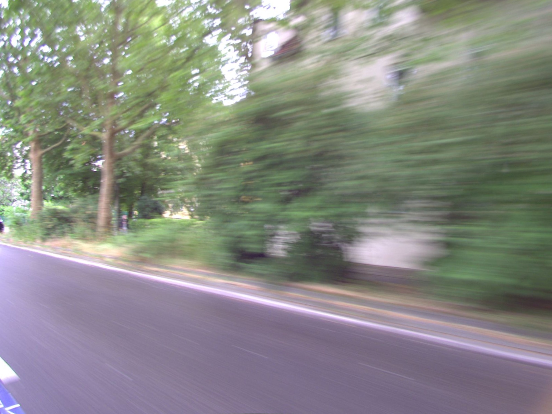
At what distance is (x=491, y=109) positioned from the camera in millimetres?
4028

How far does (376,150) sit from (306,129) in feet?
3.42

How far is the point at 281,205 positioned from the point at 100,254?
7.59 m

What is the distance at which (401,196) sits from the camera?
4.69 meters

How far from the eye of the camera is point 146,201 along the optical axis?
67.8 ft

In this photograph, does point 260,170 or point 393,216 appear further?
point 260,170

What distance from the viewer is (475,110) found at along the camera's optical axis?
13.9 ft

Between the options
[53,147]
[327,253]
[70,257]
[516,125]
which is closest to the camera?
[516,125]

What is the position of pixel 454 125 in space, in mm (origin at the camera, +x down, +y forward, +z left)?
(-962, 4298, -2159)

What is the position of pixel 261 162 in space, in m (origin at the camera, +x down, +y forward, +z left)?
(-0.72, 5.67, 0.24)

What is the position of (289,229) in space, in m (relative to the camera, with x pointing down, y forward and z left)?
(0.34, 5.33, -0.21)

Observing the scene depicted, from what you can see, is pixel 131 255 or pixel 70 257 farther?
pixel 70 257

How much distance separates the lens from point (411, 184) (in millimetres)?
4399

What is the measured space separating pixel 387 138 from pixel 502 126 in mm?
1387

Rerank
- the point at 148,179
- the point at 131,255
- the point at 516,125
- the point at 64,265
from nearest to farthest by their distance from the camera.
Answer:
the point at 516,125 → the point at 131,255 → the point at 64,265 → the point at 148,179

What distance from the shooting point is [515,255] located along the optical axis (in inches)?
152

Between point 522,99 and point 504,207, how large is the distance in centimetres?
110

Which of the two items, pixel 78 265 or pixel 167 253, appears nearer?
pixel 167 253

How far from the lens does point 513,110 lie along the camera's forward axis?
12.3 ft

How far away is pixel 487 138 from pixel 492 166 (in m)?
0.36

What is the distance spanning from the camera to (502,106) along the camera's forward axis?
12.5ft

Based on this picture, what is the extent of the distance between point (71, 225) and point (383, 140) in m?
13.5

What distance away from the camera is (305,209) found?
5.19 m
